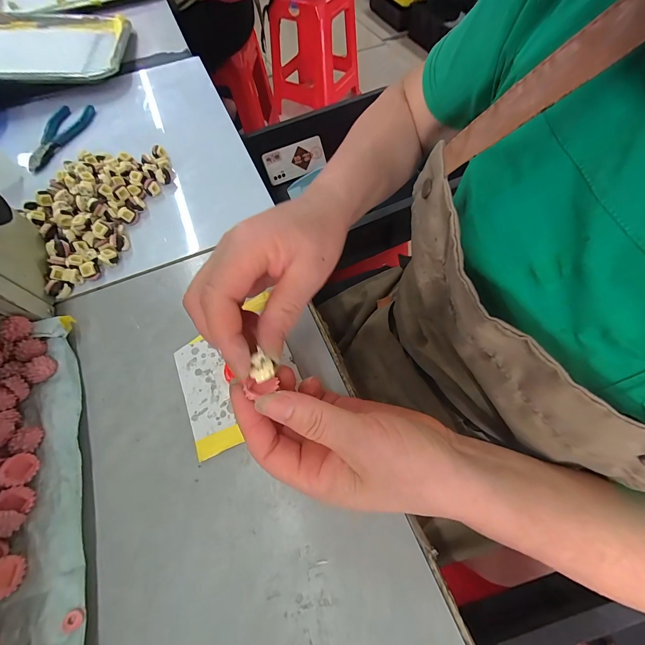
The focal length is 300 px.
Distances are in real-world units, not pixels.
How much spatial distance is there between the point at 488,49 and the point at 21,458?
16.62 inches

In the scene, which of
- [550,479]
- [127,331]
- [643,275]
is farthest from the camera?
[127,331]

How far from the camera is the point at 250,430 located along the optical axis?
172 mm

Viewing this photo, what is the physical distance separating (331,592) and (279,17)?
1.912 metres

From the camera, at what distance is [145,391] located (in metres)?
0.244

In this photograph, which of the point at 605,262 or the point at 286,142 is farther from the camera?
the point at 286,142

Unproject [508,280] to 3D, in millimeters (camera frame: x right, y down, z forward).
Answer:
(124, -28, 202)

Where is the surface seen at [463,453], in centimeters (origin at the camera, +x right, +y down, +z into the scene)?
(8.2, 7.7, 17.8)

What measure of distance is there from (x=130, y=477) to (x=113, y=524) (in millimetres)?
28

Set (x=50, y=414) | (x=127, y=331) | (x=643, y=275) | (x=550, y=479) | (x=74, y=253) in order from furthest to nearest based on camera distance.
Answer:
(x=74, y=253), (x=127, y=331), (x=50, y=414), (x=550, y=479), (x=643, y=275)

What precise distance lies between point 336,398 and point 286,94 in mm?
1934

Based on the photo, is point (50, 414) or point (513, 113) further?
point (50, 414)

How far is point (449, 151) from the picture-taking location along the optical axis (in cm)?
18.7

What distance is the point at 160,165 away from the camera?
1.148ft

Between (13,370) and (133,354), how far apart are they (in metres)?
0.080

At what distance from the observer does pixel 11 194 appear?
1.182 ft

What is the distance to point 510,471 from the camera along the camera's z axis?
186mm

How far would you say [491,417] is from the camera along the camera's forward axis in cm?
25.4

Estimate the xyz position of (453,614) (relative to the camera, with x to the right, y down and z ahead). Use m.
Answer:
(0.079, 0.175, 0.182)

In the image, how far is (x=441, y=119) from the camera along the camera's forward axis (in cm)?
26.8

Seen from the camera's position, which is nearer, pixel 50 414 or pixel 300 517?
pixel 300 517

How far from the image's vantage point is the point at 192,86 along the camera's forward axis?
1.487 feet

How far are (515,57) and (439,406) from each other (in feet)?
0.986
